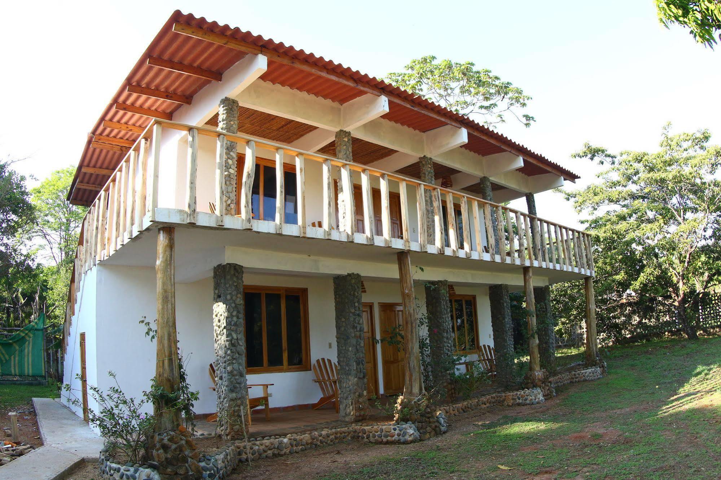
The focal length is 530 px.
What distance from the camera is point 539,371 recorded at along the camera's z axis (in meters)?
12.2

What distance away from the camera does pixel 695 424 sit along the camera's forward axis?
728 cm

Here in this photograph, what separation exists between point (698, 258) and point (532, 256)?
8911mm

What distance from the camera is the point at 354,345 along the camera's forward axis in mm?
9305

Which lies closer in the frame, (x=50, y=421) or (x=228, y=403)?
(x=228, y=403)

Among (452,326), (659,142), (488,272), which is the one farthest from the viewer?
(659,142)

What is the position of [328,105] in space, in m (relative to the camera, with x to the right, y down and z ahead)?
(-0.59, -2.48, 9.71)

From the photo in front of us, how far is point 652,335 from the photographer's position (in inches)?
777

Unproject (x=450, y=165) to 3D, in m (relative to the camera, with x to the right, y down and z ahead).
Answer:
(2.16, -1.79, 12.69)

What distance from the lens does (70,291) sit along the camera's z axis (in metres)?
12.3

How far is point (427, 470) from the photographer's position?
6680mm

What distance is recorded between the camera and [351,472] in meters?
6.66

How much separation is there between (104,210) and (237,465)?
486 centimetres

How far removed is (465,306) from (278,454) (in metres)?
9.79

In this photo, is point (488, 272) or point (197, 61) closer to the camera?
point (197, 61)

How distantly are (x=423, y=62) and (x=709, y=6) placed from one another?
17.0 m

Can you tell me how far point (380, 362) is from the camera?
12.8 m

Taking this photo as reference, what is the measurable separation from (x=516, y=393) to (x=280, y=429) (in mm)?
5659

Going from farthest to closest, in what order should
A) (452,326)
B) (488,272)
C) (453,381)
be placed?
(452,326), (488,272), (453,381)

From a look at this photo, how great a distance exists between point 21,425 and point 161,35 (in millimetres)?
7998

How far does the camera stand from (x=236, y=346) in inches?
305

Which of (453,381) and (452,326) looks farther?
(452,326)

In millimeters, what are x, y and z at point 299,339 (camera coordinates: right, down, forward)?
(-1298, 2111, 11203)
